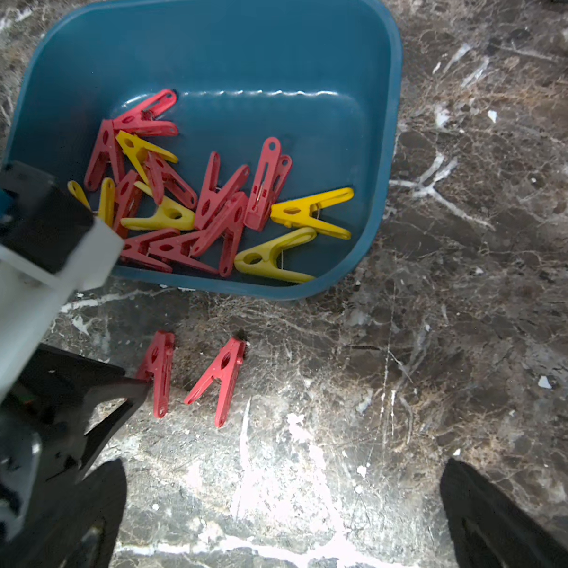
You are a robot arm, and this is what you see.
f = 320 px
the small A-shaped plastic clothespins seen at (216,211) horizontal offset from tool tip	Left: 4.9 centimetres
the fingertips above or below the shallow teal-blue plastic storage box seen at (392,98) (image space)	Below
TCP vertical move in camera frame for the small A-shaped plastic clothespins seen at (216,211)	Up
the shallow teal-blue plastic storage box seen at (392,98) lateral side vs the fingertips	Right
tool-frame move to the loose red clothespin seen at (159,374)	Left: 8.8 centimetres, down: 6.2 centimetres and forward: 11.4 centimetres
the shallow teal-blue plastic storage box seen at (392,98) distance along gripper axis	11.6 centimetres
